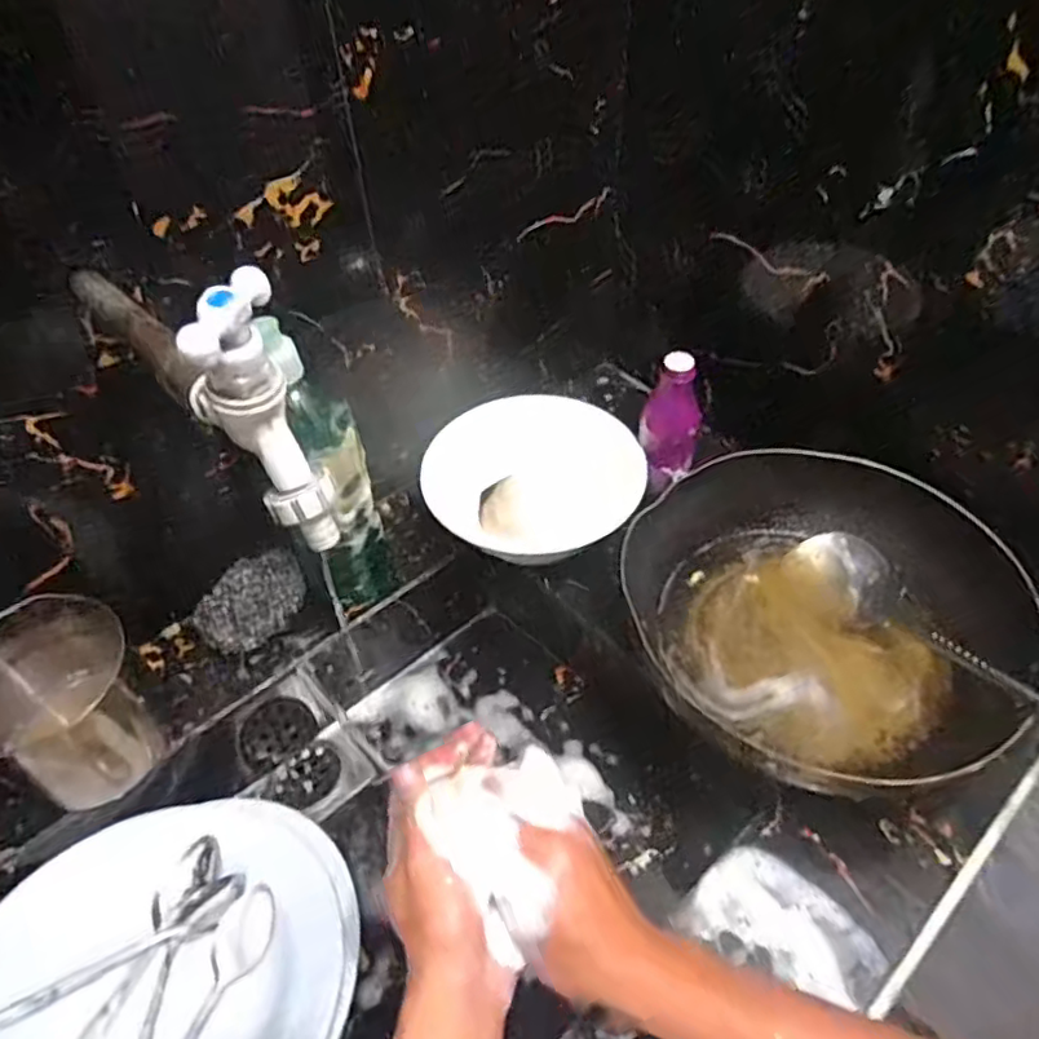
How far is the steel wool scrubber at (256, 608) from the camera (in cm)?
63.7
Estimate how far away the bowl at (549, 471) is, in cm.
70.4
